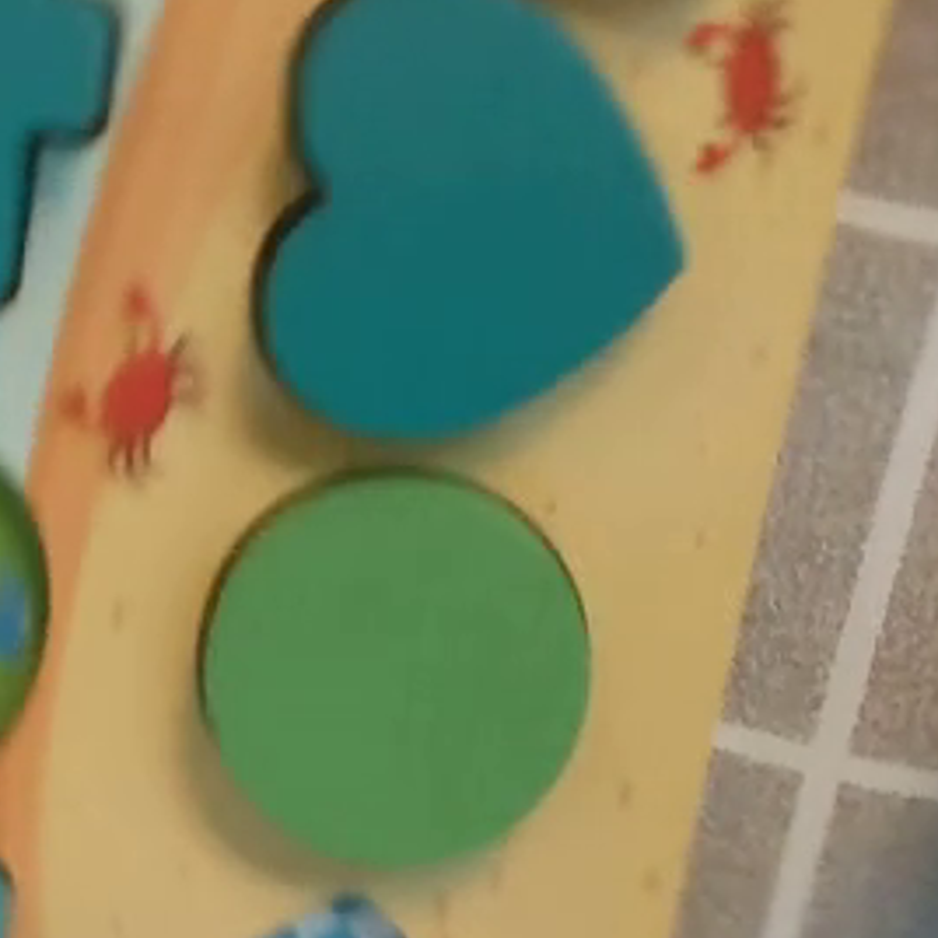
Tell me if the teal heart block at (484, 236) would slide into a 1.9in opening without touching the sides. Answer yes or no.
Yes
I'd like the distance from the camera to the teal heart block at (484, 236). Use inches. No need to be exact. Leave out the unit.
7
